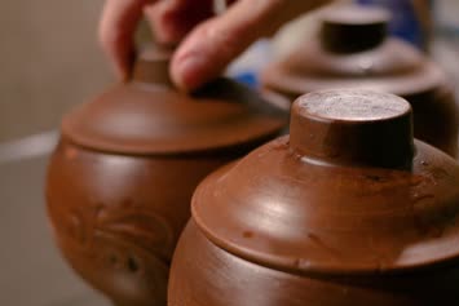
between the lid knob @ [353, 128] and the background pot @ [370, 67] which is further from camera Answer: background pot
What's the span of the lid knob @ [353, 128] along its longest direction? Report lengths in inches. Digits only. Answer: 1.9
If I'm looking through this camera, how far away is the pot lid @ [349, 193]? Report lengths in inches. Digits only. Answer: 17.2
